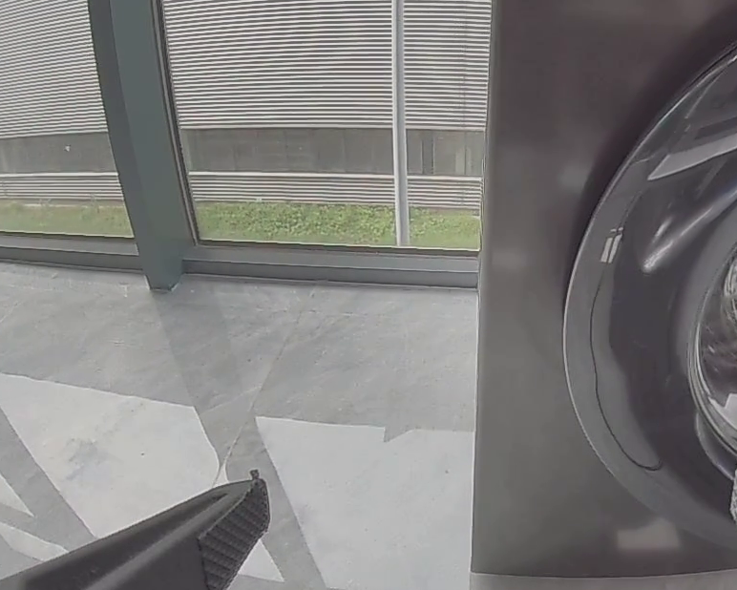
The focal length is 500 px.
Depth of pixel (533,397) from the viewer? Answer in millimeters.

387 mm

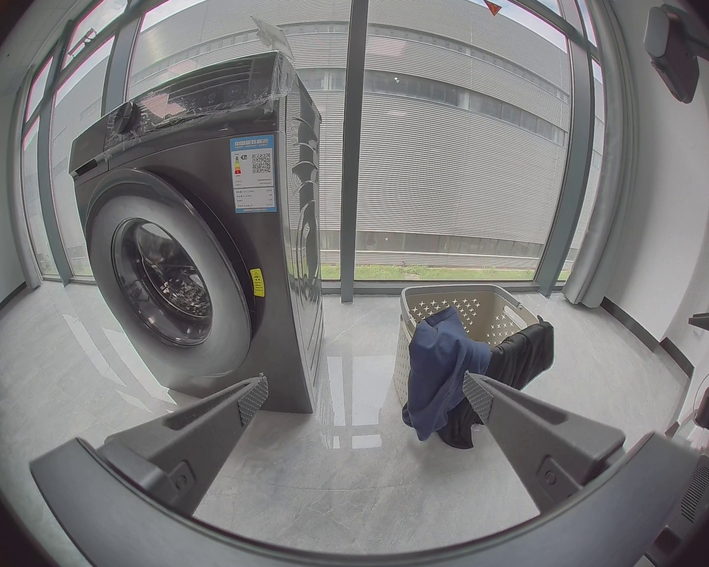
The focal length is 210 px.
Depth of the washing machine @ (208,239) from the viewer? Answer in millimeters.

257 mm

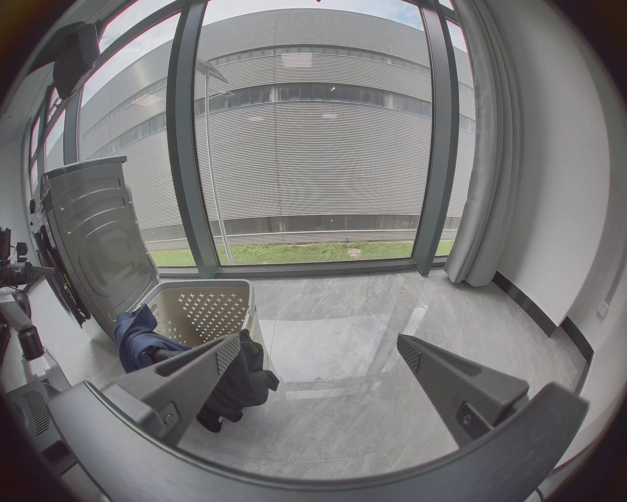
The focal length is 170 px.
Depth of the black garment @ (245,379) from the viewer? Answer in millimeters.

271 mm

